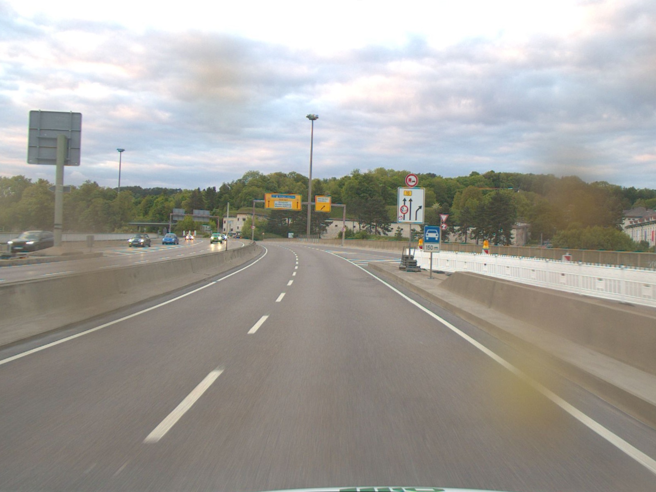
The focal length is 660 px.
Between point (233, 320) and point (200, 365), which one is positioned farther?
point (233, 320)

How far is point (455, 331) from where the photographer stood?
37.5 feet

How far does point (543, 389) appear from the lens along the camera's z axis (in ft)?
22.9

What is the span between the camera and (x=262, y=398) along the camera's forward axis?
670cm

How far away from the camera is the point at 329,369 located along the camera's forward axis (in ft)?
26.7

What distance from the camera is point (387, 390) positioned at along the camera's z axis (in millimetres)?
7029

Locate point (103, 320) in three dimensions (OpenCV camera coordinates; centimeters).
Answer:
(-449, 141, 1344)

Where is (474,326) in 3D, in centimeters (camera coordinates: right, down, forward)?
(272, 143, 1219)

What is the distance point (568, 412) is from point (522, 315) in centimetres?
607

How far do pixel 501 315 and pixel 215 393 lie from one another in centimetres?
710

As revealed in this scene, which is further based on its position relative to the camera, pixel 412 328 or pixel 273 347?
pixel 412 328

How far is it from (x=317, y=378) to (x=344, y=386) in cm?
55

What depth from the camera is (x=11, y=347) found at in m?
9.83

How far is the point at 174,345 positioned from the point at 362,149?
69.9ft

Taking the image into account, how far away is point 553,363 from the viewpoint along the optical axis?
8.28 meters

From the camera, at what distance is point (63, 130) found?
131 ft

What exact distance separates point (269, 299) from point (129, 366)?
395 inches

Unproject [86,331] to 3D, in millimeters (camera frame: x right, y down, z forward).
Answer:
(-4182, 1408, 11684)

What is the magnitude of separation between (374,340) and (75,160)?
33706 mm

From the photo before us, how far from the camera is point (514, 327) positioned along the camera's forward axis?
34.8 feet

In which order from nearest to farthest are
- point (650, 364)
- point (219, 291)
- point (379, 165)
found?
point (650, 364) → point (219, 291) → point (379, 165)

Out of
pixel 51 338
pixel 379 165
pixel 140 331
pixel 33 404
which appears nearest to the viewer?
pixel 33 404
